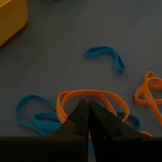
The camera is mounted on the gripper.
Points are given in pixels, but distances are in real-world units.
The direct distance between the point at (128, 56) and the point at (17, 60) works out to 151 mm.
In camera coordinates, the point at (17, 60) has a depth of 192 mm.
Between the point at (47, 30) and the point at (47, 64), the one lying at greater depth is the point at (47, 30).
